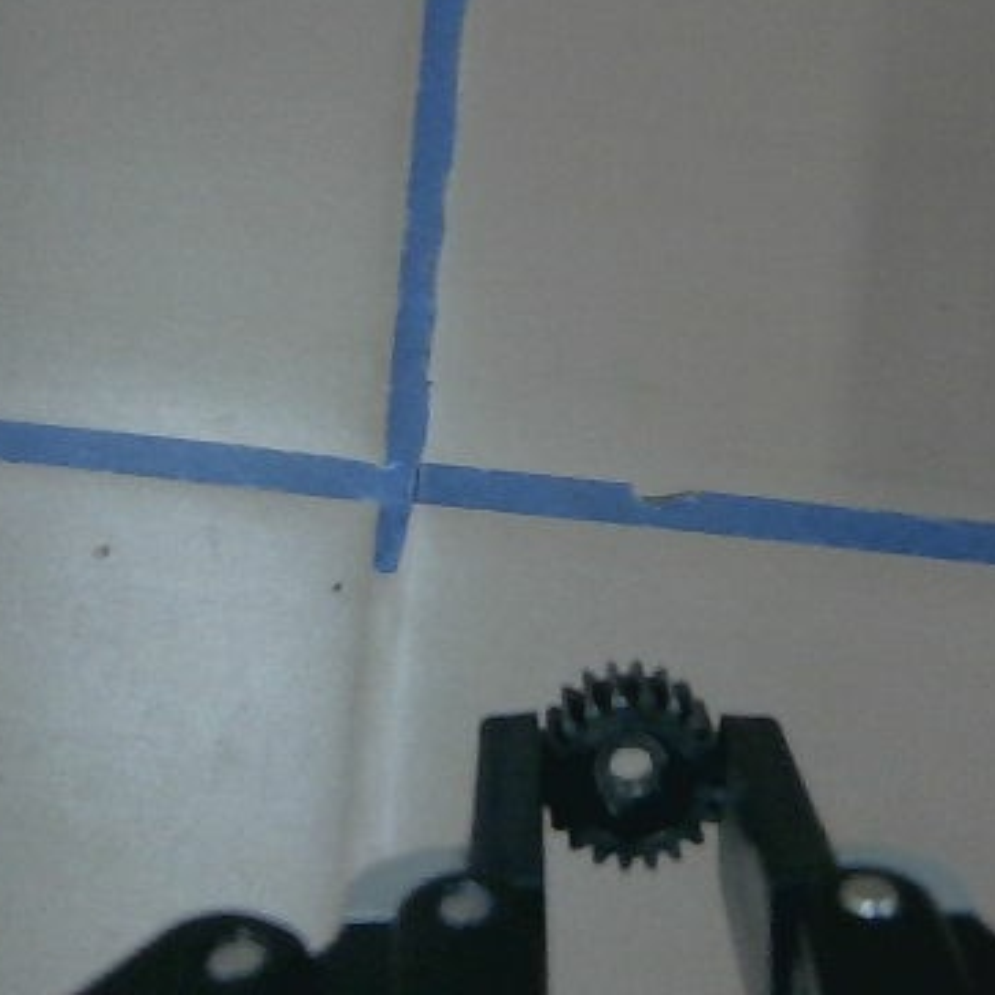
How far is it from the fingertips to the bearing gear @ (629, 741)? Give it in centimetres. 2 cm
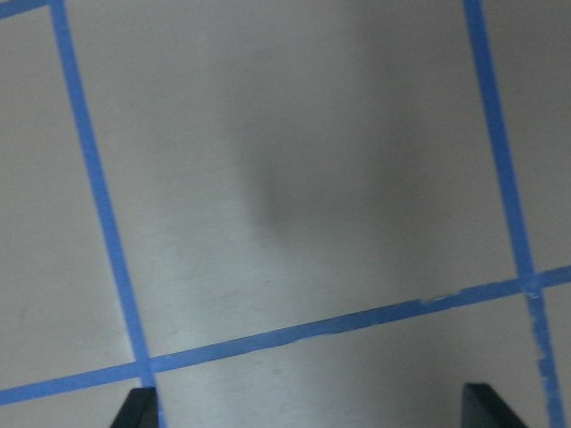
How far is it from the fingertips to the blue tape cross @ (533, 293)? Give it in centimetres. 20 cm
